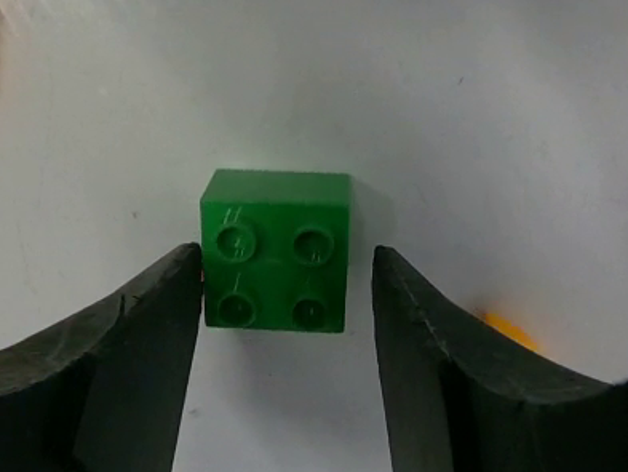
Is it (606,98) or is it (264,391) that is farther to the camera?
(264,391)

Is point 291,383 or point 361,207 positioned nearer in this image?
point 361,207

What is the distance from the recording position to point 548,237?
15.1cm

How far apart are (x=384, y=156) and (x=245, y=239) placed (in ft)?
0.124

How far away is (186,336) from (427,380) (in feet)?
0.219

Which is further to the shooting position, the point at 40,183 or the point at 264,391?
the point at 264,391

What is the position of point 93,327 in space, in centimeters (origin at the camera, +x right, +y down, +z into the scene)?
(-3.3, 1.4, 9.5)

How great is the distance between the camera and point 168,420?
0.120 metres

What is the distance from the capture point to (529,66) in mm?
133

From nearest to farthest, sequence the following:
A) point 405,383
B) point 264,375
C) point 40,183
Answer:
point 405,383 < point 40,183 < point 264,375

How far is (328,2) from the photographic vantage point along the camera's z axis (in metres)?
0.130

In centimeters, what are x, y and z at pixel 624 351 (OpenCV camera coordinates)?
(7.9, 2.9, 16.4)

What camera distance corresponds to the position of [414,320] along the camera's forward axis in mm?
98

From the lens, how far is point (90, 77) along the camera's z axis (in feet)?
0.456

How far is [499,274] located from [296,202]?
2.28 inches

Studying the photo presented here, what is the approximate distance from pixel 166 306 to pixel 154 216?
43 millimetres

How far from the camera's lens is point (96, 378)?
80mm

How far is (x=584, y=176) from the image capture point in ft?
0.472

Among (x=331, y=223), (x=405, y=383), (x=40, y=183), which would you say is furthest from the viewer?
(x=40, y=183)

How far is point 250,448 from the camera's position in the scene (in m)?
0.184

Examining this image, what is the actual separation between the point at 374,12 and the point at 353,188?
40mm

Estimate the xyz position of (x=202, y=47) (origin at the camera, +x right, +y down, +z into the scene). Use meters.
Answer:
(-0.025, -0.041, 0.135)
